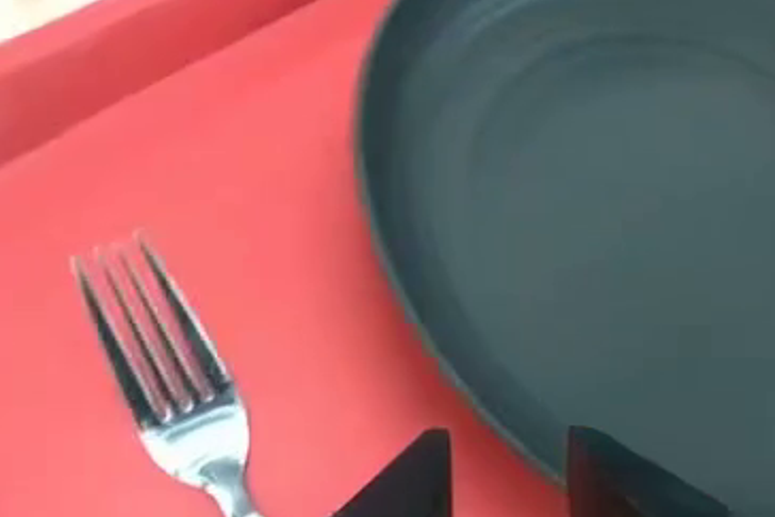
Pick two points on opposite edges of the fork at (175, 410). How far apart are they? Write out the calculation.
Real size ≈ 2.8 cm
Opposite edges: (135, 427), (235, 385)
Size in pixels = √((235 − 135)² + (427 − 385)²) = 108 px
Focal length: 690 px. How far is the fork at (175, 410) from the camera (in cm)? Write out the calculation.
Distance = focal length × real size ÷ size in pixels = 690 × 2.8 ÷ 108 = 17.9 cm
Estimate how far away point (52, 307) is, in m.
0.193
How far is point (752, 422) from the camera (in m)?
0.212
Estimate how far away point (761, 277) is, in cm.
23.6
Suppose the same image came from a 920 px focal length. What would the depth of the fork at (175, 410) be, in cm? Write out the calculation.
Distance = focal length × real size ÷ size in pixels = 920 × 2.8 ÷ 108 = 23.9 cm
